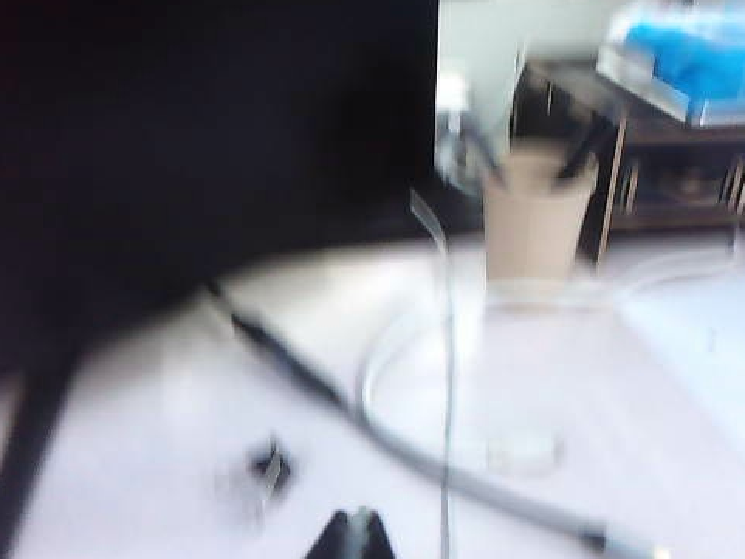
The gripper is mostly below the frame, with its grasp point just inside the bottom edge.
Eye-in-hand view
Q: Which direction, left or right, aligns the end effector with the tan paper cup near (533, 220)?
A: right
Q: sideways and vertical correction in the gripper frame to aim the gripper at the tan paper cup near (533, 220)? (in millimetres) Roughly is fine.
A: 71 mm right / 112 mm down
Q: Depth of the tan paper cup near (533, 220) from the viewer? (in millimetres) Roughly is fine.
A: 433 mm
